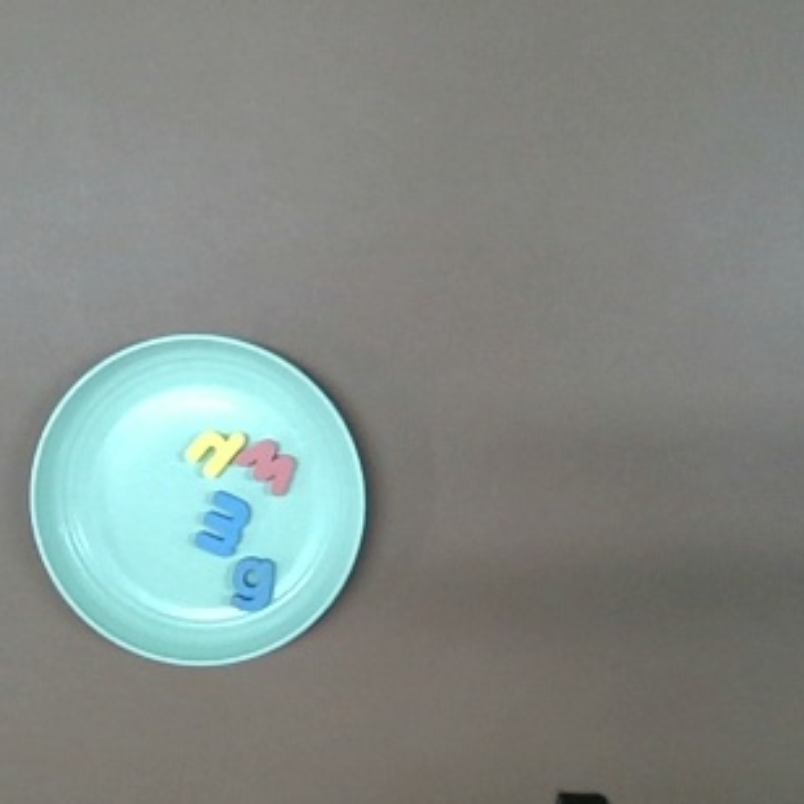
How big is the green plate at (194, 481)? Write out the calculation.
True size ≈ 19.7 cm
Edges: (32, 499), (364, 499)
Size in the image = 364 - 32 = 332 px
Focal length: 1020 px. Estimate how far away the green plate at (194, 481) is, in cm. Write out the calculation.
Distance from the camera = focal length * true size / size in the image = 1020 * 19.7 / 332 = 60.5 cm
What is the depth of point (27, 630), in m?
0.637
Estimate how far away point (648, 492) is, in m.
0.615
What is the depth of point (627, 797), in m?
0.641
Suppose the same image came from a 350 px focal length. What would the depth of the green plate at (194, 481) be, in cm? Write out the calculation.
Distance from the camera = focal length * true size / size in the image = 350 * 19.7 / 332 = 20.8 cm
